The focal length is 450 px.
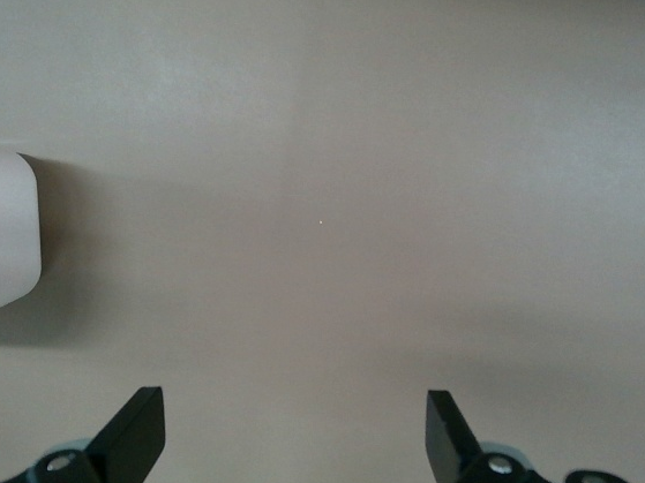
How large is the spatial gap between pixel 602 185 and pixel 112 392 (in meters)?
0.704

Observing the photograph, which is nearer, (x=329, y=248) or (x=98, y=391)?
(x=329, y=248)

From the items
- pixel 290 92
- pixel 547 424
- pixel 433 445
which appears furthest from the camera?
pixel 547 424

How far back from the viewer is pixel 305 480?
0.629m

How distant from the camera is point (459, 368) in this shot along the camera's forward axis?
1.935 ft

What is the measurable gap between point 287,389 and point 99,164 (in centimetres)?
38.5

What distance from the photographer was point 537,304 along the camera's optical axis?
0.571 metres

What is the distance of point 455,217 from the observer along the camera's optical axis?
56.0cm

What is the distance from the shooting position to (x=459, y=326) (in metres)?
0.581

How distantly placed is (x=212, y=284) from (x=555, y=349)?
1.506ft

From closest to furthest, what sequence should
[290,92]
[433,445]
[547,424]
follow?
1. [433,445]
2. [290,92]
3. [547,424]

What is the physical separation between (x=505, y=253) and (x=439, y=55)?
25.8cm

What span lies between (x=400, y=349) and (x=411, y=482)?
0.197 m

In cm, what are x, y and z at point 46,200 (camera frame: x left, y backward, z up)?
(36.1, -58.6, 5.4)

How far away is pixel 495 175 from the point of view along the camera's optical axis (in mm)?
549

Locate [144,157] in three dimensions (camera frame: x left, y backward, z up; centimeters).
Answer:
(22.6, -57.0, 10.7)

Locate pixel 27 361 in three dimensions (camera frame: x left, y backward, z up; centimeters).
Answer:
(41.1, -62.3, -16.7)

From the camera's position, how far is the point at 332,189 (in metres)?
0.563

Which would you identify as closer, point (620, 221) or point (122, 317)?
point (620, 221)

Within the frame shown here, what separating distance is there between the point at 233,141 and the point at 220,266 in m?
0.163

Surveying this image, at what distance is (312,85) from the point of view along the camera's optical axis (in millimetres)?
545

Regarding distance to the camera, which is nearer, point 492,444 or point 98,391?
point 492,444

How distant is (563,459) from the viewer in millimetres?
602
